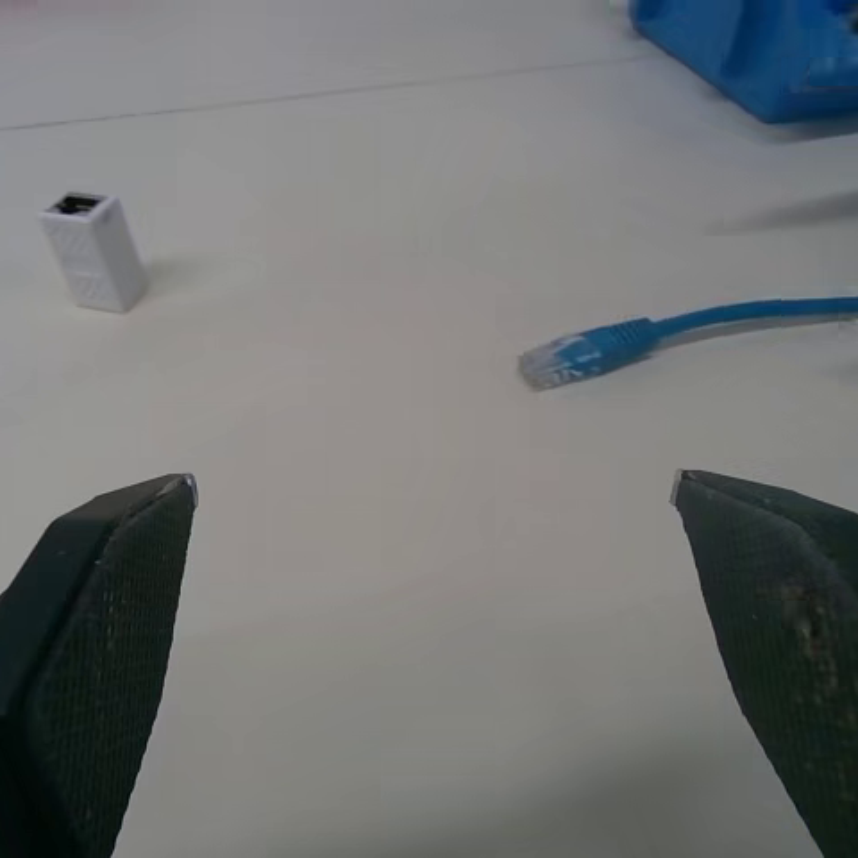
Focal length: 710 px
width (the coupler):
2.4 cm
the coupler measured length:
4.0 cm
